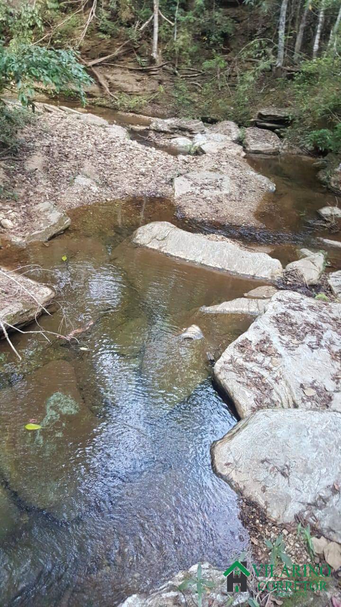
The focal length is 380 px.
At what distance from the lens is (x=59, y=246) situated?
6.04m

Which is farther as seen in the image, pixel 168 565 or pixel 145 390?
pixel 145 390

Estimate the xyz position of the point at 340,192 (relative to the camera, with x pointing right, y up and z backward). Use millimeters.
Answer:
(4085, 2672, -9172)

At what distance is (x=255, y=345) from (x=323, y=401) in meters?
0.88

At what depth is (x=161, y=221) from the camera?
716 cm

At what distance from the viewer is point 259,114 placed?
12.8 meters

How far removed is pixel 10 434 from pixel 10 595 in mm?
1233

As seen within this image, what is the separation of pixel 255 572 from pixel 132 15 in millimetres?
19295

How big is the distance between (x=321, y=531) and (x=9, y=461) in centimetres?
241

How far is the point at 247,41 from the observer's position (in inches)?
595

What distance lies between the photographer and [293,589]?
2271 mm

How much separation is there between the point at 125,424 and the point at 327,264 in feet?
14.8

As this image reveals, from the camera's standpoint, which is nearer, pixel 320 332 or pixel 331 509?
pixel 331 509

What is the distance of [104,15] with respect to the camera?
52.1 ft

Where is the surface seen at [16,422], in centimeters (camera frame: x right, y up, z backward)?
(-137, -106, -339)

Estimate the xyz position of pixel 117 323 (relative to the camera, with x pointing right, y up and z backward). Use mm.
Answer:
(-646, -246, -4660)

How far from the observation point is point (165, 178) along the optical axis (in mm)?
8625

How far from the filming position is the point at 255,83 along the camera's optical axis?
46.2 ft

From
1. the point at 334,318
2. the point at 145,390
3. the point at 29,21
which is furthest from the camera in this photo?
the point at 29,21

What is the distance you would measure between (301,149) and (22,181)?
8489 millimetres

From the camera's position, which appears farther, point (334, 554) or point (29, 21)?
point (29, 21)

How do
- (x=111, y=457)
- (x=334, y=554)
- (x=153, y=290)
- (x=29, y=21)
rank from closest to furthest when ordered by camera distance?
(x=334, y=554)
(x=111, y=457)
(x=153, y=290)
(x=29, y=21)

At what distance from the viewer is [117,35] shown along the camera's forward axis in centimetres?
1582
